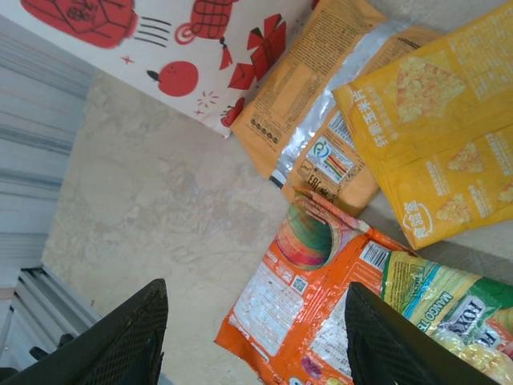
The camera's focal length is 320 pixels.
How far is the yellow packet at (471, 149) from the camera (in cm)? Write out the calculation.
True size ~ 12.4 cm
Opposite edges: (420, 47), (507, 218)
Size in pixels = sqrt((507 - 420)**2 + (218 - 47)**2) = 192 px
Depth = focal length * true size / size in pixels = 320 * 12.4 / 192 = 20.7 cm
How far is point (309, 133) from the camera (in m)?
0.272
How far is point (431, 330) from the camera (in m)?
0.198
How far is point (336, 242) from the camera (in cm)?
24.4
